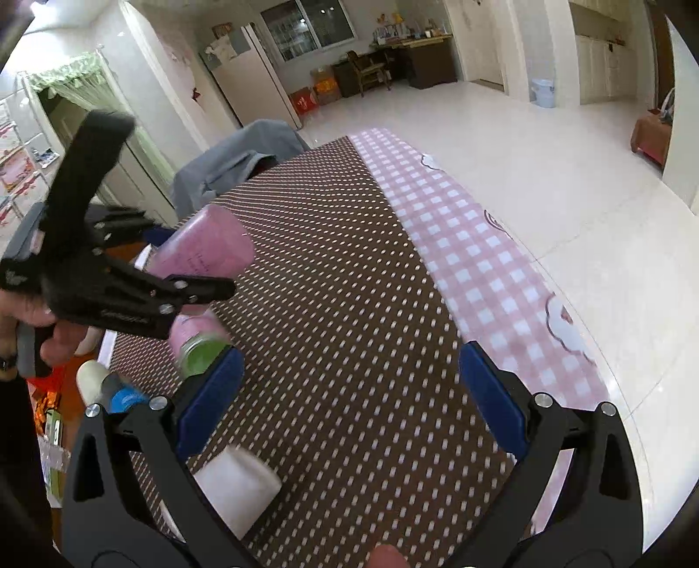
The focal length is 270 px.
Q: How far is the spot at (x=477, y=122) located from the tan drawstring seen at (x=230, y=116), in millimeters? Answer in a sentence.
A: This photo doesn't show any tan drawstring.
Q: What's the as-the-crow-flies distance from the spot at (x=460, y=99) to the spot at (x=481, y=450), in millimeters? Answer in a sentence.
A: That's roughly 3181mm.
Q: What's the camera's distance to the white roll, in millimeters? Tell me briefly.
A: 129mm or so.
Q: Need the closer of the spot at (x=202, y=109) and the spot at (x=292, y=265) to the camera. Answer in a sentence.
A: The spot at (x=292, y=265) is closest.
